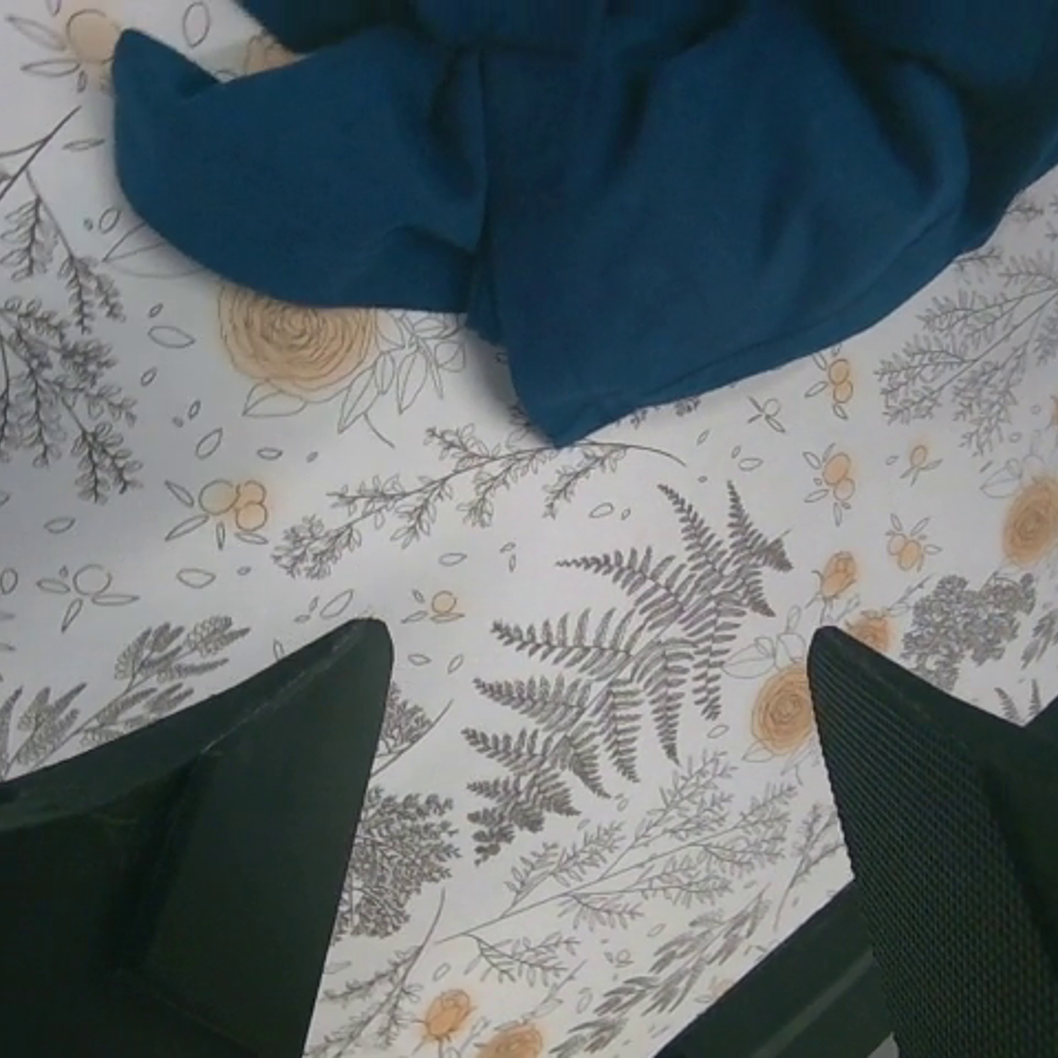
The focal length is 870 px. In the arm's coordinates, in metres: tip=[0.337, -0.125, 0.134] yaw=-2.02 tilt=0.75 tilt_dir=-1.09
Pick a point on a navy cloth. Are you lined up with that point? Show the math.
Navy cloth: at (668, 197)
Spot straight below the gripper: (395, 494)
Error right in the image ~ 0.053 m
Error up in the image ~ 0.078 m
Image right, in the arm's axes = (cos(yaw), sin(yaw)) = (cos(-2.02), sin(-2.02)) = (-0.434, -0.901)
Image up, in the arm's axes = (-sin(yaw), cos(yaw)) = (0.901, -0.434)
Move = error right * image right + error up * image up = 0.053 * (-0.434, -0.901) + 0.078 * (0.901, -0.434) = (0.047, -0.082) m
New position = tip + move = (0.337, -0.125) + (0.047, -0.082) = (0.384, -0.207) m
Length of the move = sqrt(0.047**2 + (-0.082)**2) = 0.095 m
Lined up (within 0.02 m)? 0.095 >= 0.02, so no
